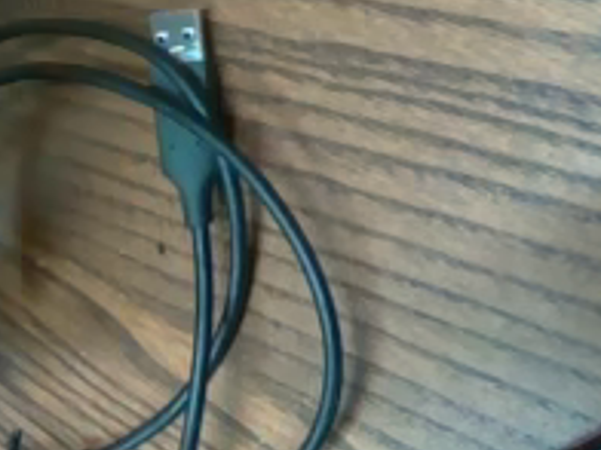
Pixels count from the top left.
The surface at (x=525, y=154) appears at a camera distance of one hundred ninety-three millimetres.
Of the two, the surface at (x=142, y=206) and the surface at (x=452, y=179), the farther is the surface at (x=142, y=206).
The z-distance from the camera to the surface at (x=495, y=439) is two hundred four millimetres.
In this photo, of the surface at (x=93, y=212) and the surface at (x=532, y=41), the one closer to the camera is the surface at (x=532, y=41).
